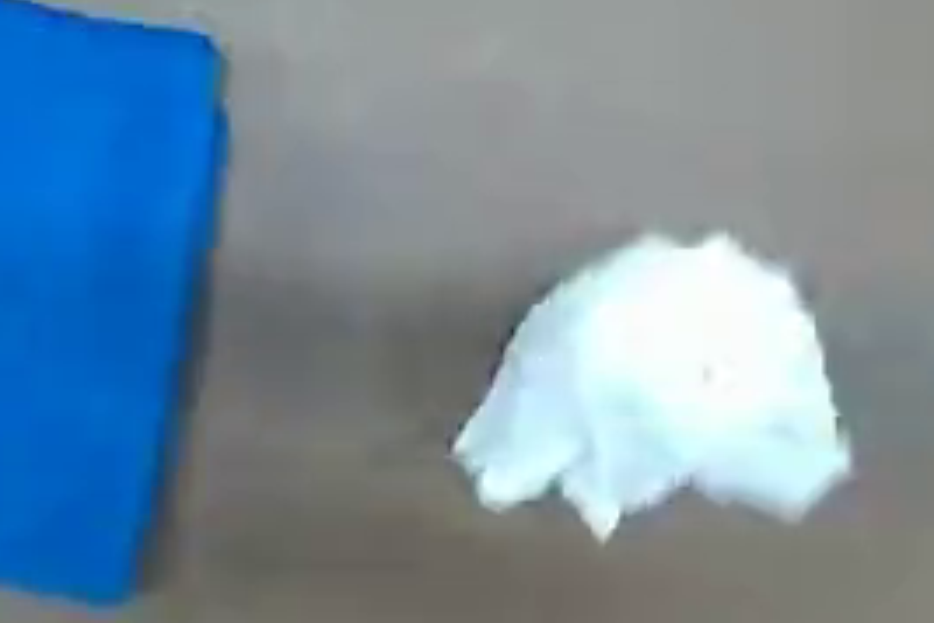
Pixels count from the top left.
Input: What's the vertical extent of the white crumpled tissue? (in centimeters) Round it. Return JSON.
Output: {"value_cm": 4}
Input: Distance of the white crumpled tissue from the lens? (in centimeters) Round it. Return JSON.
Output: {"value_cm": 43}
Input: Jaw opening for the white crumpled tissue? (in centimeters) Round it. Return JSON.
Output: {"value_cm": 11}
